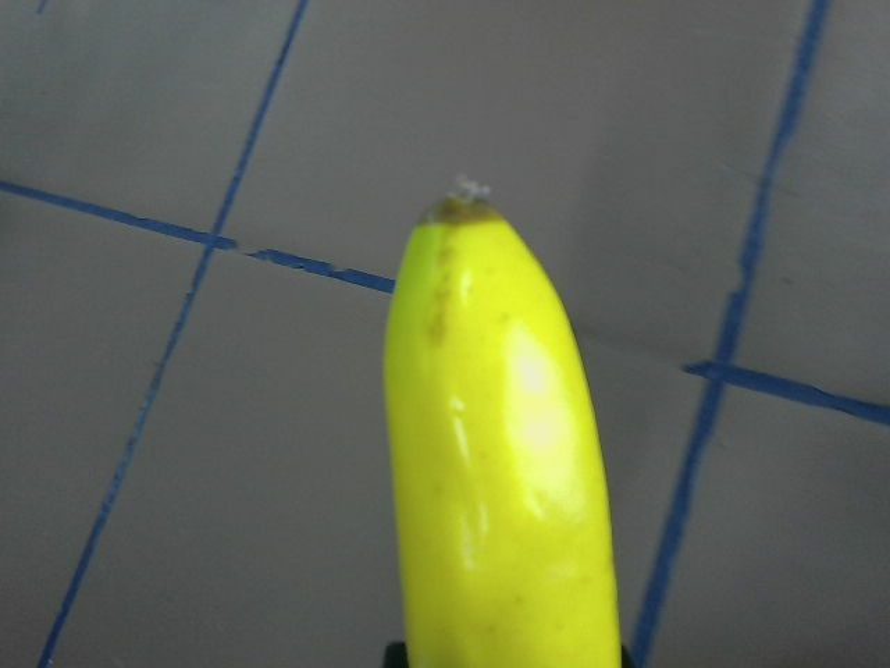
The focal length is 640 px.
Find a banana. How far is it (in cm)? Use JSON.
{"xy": [505, 532], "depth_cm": 10.4}
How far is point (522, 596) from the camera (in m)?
0.10
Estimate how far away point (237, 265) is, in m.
0.51
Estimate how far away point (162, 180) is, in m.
0.57
